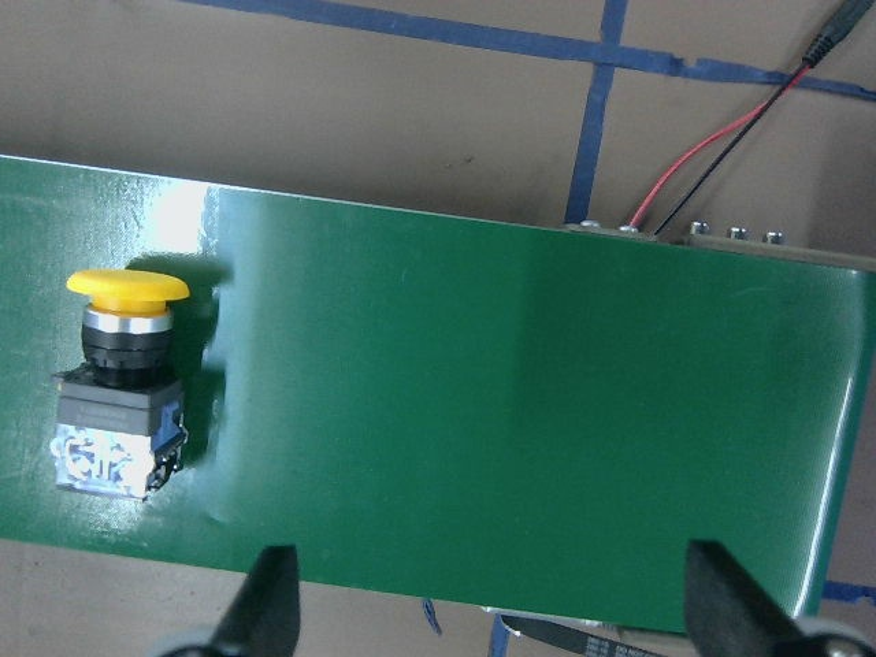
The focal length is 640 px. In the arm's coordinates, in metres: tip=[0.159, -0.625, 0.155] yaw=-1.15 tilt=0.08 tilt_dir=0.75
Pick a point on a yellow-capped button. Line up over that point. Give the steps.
Yellow-capped button: at (117, 290)
Spot straight below the gripper: (478, 468)
Gap right in the picture ≈ -0.124 m
Gap up in the picture ≈ 0.072 m
Picture right, in the arm's axes = (cos(yaw), sin(yaw)) = (cos(-1.15), sin(-1.15)) = (0.408, -0.913)
Picture up, in the arm's axes = (-sin(yaw), cos(yaw)) = (0.913, 0.408)
Move = gap right × picture right + gap up × picture up = -0.124 × (0.408, -0.913) + 0.072 × (0.913, 0.408) = (0.015, 0.143) m
Target = tip + move = (0.159, -0.625) + (0.015, 0.143) = (0.174, -0.482) m
Distance to move = √(0.015² + 0.143²) = 0.144 m
Lined up to begin with (within 0.02 m)? 0.144 ≥ 0.02, so no
